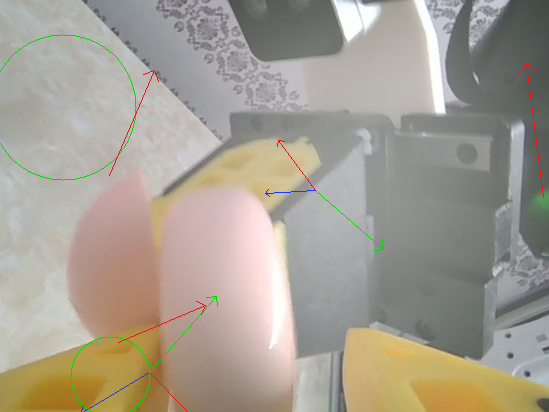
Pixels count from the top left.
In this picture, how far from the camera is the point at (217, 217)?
~7.7 cm
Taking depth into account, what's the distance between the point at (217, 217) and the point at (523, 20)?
~15.4 cm
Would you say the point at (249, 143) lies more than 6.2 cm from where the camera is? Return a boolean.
true
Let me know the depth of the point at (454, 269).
~13.5 cm
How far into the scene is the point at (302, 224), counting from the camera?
~10.7 cm
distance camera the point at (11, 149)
~35.7 cm
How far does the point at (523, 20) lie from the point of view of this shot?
~16.9 cm
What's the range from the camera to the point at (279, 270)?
~7.5 cm
